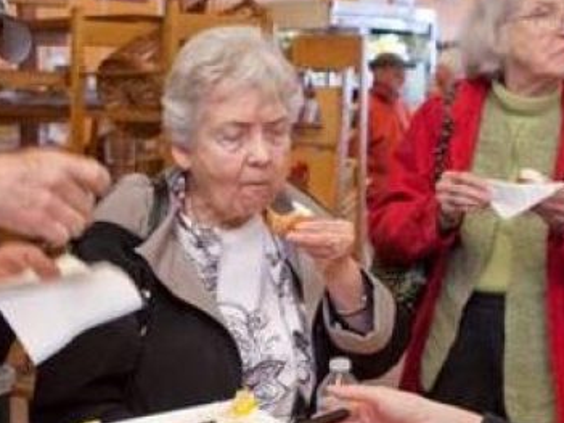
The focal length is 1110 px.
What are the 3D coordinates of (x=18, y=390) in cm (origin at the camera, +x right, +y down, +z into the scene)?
(-106, 72, 447)

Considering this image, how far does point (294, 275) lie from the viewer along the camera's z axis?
2.07m

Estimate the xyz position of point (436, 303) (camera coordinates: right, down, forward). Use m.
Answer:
(0.37, 0.22, 2.66)

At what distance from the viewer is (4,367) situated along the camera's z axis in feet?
10.1

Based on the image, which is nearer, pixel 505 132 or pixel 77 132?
pixel 505 132

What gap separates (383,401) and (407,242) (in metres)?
1.08

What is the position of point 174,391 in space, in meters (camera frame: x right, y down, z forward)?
(-0.18, 0.30, 1.86)

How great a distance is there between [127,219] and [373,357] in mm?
537

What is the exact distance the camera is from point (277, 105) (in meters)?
2.05

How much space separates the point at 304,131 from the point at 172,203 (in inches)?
130

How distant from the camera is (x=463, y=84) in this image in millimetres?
2784

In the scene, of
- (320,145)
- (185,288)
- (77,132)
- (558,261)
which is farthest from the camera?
(320,145)

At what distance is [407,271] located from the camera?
268 centimetres

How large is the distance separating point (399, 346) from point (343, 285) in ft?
0.70

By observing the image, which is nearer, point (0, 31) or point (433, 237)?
point (0, 31)

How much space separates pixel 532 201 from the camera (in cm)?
231

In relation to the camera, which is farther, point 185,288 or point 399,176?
point 399,176

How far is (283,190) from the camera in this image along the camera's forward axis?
214 cm

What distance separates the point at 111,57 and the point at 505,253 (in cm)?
211

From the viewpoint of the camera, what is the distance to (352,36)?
546 centimetres

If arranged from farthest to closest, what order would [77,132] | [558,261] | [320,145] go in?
[320,145] → [77,132] → [558,261]

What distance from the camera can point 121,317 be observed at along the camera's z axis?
1815mm

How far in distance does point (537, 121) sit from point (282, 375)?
1057 mm
